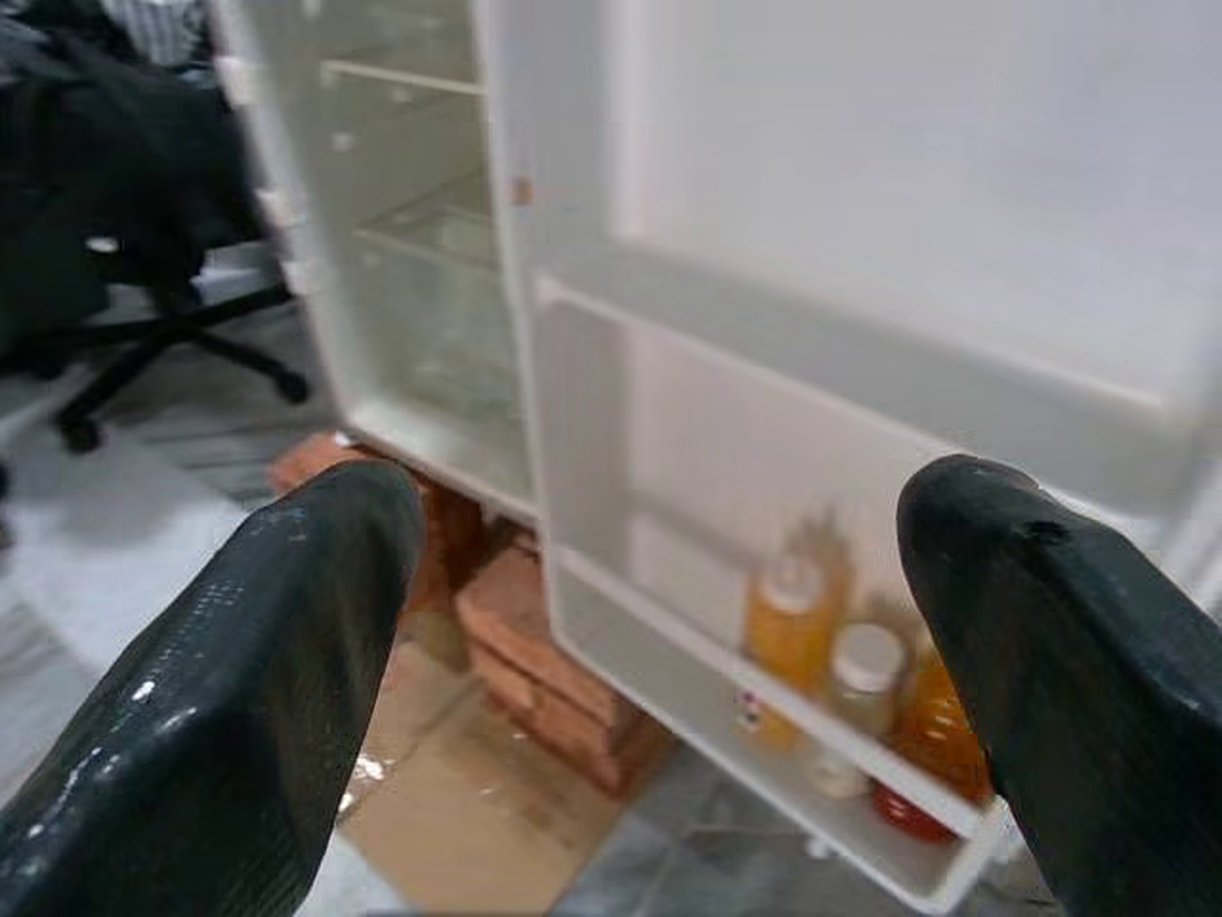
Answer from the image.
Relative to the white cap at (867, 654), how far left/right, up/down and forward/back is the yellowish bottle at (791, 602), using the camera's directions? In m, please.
0.044 meters left; 0.029 meters up; 0.013 meters forward
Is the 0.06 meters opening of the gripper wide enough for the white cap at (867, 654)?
yep
